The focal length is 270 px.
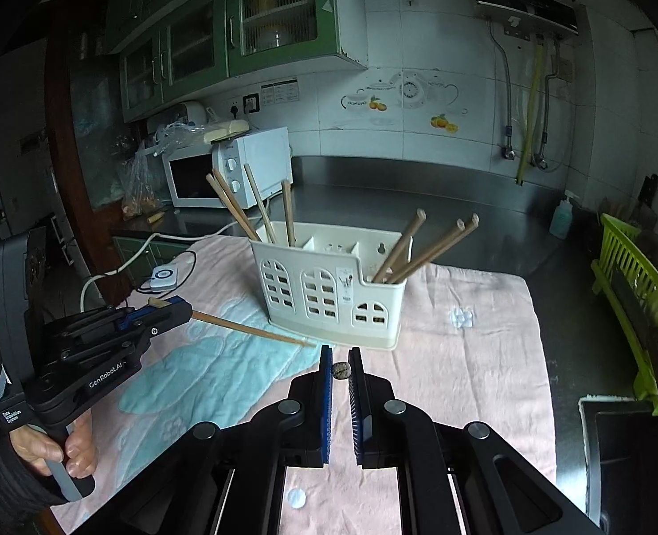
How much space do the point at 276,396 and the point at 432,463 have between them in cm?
28.5

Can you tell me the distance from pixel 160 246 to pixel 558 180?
149.5cm

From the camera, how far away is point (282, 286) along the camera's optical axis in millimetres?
351

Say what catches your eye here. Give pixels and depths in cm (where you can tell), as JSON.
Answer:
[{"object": "dark steel counter", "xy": [404, 189], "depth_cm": 98.2}, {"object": "chopstick", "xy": [248, 328]}, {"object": "green dish rack", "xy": [638, 304]}]

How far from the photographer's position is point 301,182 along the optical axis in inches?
44.54

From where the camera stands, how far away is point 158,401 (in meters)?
0.284

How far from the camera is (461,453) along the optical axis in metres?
0.058

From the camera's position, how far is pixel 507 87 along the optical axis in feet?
2.086

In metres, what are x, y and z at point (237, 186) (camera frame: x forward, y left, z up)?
(0.828, 0.297, 0.266)

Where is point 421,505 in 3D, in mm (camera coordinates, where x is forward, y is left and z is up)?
(39, -19, -50)

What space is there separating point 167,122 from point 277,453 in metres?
1.426

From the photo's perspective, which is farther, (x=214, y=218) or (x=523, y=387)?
(x=214, y=218)

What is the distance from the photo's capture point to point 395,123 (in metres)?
0.881

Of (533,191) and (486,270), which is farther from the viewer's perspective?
(533,191)

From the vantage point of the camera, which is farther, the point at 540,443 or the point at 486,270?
the point at 486,270

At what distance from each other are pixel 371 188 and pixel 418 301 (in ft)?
2.292

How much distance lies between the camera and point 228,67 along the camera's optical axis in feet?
2.142

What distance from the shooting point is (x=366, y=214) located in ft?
2.592
